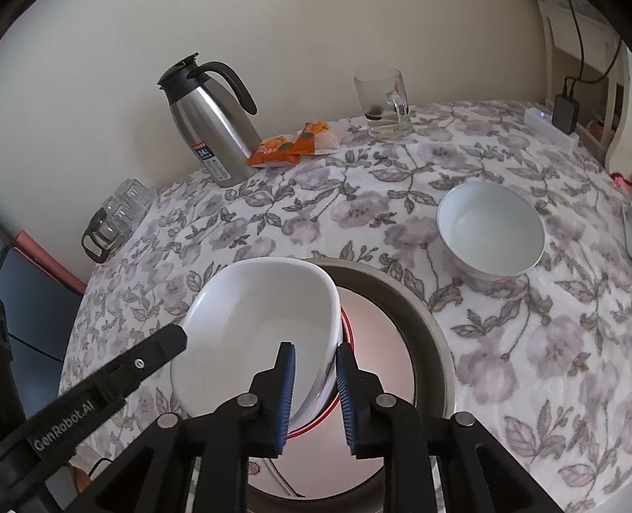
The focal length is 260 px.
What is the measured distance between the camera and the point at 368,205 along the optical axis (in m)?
0.339

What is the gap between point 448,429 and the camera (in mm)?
62

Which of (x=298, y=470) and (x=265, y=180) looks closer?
(x=298, y=470)

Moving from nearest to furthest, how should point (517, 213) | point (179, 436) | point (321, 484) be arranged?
point (179, 436) < point (321, 484) < point (517, 213)

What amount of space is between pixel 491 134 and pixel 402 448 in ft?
1.578

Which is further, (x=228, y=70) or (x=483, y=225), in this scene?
(x=228, y=70)

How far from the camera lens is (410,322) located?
0.180m

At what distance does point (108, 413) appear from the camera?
2.48 inches

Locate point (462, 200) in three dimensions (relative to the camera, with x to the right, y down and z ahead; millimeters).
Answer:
(153, -62, 242)

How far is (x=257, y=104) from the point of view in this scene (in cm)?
50.8

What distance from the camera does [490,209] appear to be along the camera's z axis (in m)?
0.235

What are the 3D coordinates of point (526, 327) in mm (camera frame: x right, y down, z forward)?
(202, 62, 185)

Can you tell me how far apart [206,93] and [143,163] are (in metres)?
0.389

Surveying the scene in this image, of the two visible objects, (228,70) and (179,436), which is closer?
(179,436)

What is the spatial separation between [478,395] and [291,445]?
16.6cm

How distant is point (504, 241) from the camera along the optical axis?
0.225 meters

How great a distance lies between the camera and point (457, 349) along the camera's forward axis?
0.203m

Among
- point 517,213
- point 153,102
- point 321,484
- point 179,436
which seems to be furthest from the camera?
point 153,102

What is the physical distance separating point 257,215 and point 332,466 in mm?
355

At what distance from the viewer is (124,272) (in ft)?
1.631

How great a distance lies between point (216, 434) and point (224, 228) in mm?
396

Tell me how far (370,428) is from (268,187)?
41.8cm

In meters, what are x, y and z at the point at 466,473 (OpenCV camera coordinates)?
(0.039, 0.054, 0.041)
